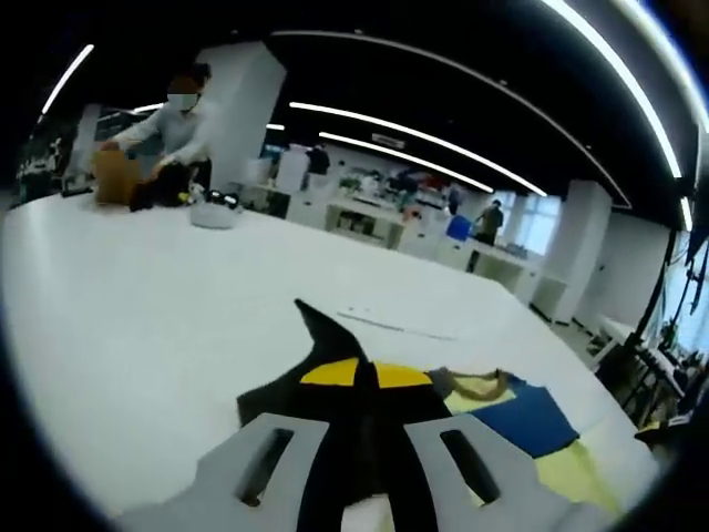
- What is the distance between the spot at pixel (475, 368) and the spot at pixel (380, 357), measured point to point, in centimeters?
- My estimate is 18.3 centimeters.
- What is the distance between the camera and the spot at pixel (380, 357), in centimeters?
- About 34.0 centimeters.
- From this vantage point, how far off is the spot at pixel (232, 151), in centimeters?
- Depth: 229.6 centimeters.
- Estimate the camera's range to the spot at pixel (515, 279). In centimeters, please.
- Its depth is about 266.4 centimeters.
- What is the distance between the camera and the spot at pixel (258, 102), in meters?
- Roughly 2.370 meters from the viewpoint.
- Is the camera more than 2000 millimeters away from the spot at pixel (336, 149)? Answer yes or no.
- Yes
